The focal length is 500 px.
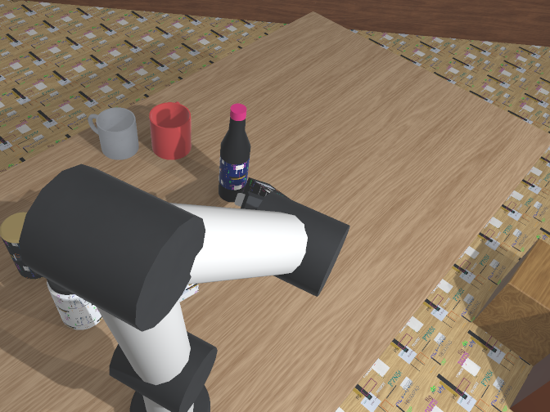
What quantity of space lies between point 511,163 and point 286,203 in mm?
892

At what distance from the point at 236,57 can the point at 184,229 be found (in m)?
1.160

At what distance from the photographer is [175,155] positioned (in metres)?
1.117

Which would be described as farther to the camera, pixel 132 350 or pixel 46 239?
pixel 132 350

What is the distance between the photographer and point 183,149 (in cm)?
111.7

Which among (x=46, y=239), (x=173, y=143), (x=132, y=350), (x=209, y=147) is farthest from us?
(x=209, y=147)

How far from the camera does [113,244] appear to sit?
32.4 centimetres

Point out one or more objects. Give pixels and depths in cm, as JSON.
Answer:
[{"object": "mug", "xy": [116, 141], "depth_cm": 106.2}, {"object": "bottle", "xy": [234, 156], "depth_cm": 96.0}]

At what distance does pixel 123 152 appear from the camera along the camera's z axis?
1.093 metres

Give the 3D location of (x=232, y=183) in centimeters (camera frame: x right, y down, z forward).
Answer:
(-8.7, -4.7, 101.8)

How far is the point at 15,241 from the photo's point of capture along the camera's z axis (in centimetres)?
79.7

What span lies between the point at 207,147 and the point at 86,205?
84.1 cm

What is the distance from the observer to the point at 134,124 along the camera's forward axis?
1073mm

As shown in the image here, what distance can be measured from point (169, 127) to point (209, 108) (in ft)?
0.463

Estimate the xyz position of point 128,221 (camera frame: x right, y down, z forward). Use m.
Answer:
(-0.099, 0.011, 0.331)

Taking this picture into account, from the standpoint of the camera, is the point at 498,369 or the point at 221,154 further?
the point at 498,369

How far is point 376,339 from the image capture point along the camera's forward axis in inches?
35.31

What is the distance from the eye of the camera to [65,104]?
254.4 cm
